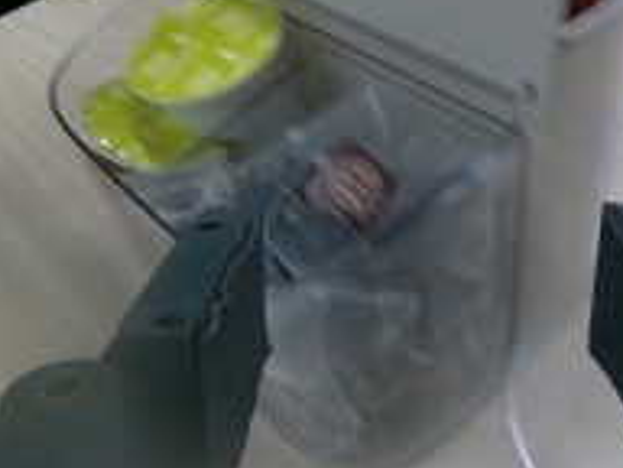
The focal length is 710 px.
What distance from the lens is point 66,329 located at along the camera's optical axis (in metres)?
0.311

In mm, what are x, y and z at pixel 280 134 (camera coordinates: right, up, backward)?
(-10, 34, -241)

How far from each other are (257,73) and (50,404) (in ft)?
0.541

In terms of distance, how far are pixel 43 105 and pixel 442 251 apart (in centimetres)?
32.9

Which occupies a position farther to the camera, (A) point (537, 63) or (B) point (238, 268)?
(A) point (537, 63)

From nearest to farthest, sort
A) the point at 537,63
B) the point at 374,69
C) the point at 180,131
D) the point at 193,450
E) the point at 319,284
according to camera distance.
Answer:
the point at 193,450
the point at 537,63
the point at 319,284
the point at 374,69
the point at 180,131

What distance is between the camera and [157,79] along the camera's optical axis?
22.5 cm

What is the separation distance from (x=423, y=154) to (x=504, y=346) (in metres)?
0.086

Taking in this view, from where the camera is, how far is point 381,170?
0.629 feet

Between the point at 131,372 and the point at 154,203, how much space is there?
0.464 ft

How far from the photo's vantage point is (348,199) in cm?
18.8

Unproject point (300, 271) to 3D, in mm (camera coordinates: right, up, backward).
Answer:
(-2, -10, -184)

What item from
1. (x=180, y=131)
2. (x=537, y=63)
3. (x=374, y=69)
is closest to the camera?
(x=537, y=63)

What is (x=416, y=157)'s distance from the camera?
0.192 metres

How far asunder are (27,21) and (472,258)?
1.445ft

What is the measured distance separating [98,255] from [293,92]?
152mm

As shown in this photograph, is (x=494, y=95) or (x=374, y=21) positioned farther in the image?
(x=374, y=21)

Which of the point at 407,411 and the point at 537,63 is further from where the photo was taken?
the point at 407,411

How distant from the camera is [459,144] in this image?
18.6 centimetres

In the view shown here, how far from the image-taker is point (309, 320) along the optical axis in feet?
0.605

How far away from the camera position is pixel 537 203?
0.200 m

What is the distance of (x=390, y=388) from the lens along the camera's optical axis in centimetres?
20.6

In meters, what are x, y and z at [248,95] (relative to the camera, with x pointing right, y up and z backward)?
(-0.019, 0.043, -0.222)
